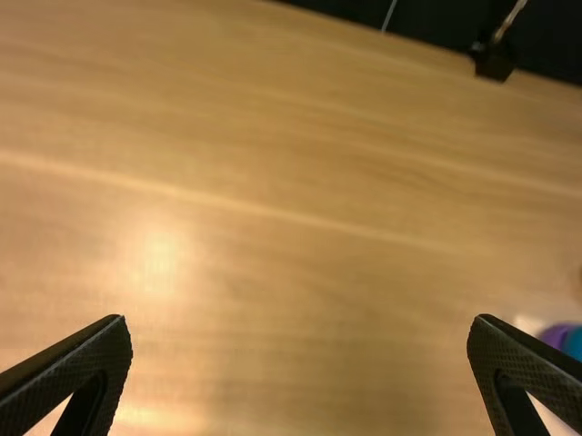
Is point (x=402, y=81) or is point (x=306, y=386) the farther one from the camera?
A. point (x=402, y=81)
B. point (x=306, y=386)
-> A
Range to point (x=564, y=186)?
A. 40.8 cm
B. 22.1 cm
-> A
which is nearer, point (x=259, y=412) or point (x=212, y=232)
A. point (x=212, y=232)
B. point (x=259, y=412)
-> B
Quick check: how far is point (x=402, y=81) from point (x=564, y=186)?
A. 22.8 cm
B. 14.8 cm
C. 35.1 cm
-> A
